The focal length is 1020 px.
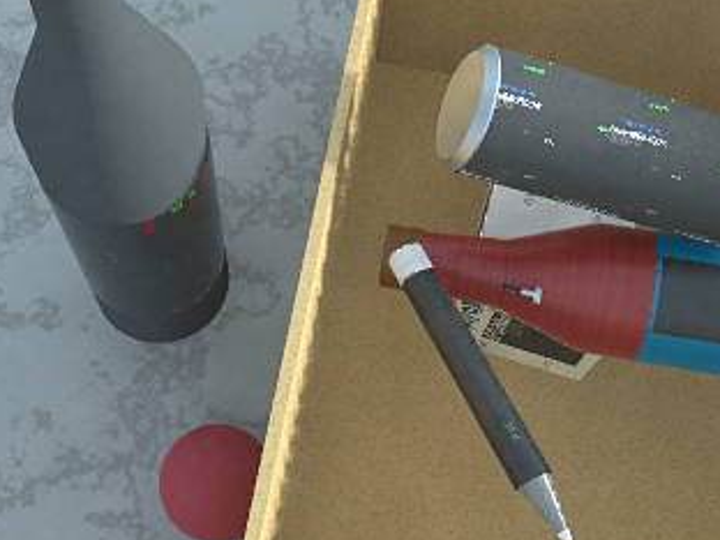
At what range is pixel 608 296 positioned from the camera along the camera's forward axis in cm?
45.1

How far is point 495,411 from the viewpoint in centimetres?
42.7

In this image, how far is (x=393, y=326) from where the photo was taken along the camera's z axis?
0.561 metres

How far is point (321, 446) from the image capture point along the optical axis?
533 millimetres

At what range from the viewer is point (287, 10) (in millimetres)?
642

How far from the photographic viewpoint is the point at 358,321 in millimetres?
561

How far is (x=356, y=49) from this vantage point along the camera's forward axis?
43.0cm

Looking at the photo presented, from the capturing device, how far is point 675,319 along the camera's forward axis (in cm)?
45.0

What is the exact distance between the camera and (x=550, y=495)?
41.7 centimetres
